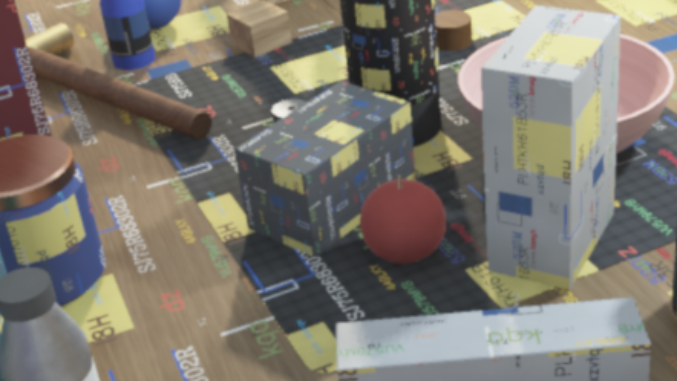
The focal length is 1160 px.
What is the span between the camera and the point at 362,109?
88.3 cm

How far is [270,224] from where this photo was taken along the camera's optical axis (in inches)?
34.22

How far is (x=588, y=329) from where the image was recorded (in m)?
0.702

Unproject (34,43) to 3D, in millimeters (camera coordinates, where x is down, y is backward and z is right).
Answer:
(-147, -1163, -304)

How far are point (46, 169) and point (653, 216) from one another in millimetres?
437

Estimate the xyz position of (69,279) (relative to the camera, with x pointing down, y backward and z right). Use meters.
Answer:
(0.063, -0.822, -0.190)

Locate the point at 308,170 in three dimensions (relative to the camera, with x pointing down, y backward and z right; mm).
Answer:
(-14, -817, -21)

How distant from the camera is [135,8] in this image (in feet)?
3.669

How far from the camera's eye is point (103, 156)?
1009 mm

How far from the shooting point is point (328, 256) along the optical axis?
2.797ft

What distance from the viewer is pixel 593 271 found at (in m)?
0.806

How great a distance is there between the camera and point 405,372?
697mm

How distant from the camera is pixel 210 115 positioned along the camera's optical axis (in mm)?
1051
